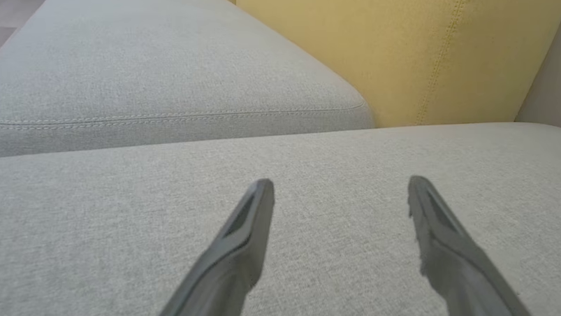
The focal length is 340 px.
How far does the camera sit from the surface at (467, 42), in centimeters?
Around 50 centimeters.
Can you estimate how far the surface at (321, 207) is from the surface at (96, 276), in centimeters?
About 13 centimeters, straight-line.
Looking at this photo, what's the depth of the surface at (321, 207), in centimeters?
23 centimeters, roughly.
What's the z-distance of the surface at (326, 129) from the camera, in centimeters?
Around 53 centimeters.
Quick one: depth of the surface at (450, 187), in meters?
Its depth is about 0.26 meters.
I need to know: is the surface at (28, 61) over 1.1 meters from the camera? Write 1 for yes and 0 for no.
0
